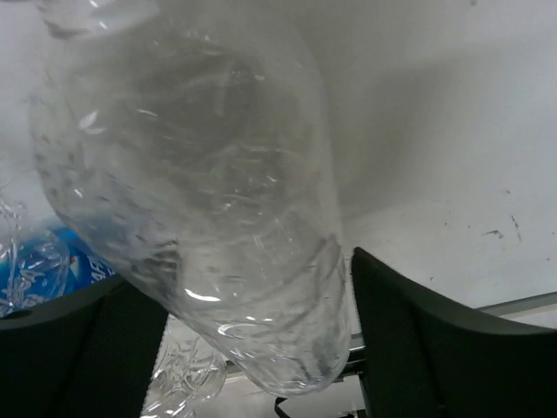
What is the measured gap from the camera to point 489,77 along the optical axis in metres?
0.112

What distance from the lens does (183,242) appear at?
0.097 m

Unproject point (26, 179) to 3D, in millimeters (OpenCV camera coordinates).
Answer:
(-93, -13, 125)

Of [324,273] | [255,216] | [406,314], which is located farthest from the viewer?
[324,273]

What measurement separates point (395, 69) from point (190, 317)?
0.103 metres

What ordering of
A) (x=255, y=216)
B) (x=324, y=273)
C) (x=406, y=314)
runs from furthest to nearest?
(x=324, y=273)
(x=255, y=216)
(x=406, y=314)

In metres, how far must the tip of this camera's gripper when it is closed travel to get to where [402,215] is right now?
0.073

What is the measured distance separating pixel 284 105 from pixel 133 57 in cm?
4.2

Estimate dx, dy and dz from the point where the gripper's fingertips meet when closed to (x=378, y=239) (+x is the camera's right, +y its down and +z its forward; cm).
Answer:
(6.1, -0.3, 3.7)

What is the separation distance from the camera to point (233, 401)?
19.02 inches

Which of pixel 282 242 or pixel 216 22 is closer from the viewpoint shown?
pixel 216 22

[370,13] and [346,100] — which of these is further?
[346,100]

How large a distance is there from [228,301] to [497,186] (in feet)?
0.448

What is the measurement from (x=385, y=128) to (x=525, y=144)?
0.064 meters

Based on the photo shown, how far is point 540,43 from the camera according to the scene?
0.343ft

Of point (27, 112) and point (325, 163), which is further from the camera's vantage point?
point (325, 163)

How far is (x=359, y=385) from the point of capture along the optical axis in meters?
0.441

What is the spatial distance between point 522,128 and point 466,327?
0.344 feet

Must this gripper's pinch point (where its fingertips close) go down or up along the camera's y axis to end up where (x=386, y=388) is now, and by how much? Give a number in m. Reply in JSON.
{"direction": "down", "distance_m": 0.034}

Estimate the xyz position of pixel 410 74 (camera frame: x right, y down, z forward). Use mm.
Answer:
(42, -45, 108)

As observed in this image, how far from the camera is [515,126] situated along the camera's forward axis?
13.1cm

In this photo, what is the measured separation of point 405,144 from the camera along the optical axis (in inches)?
5.20

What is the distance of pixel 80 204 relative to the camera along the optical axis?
0.313 ft

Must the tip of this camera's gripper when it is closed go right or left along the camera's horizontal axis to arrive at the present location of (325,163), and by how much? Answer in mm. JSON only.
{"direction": "right", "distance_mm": 24}

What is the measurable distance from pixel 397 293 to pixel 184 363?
0.981 feet

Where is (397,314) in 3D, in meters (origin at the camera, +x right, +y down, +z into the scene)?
(0.031, 0.026, 0.089)

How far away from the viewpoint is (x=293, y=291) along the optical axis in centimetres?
11.9
